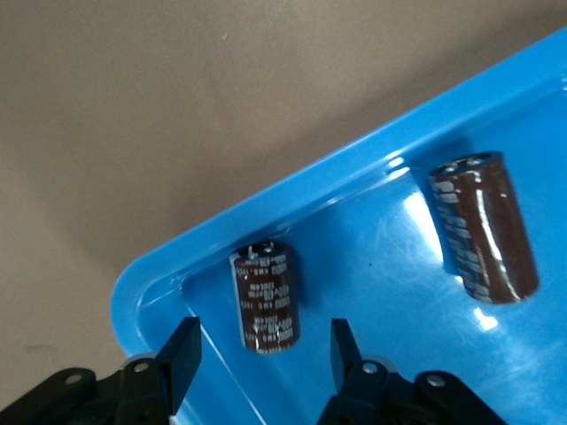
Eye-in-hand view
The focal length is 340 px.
- Is the small brown cylindrical electrolytic capacitor's width under 5.5 cm?
= Yes
- Next: overall length of the small brown cylindrical electrolytic capacitor. [centimetres]
= 5.2
